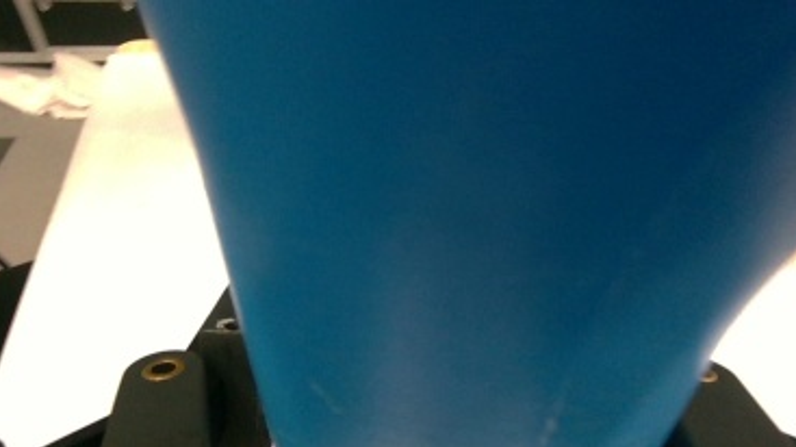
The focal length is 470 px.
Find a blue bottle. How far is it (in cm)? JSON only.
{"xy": [480, 237], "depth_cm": 4.0}
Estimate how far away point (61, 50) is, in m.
1.730
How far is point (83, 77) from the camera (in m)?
1.675
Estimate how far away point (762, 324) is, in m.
0.292
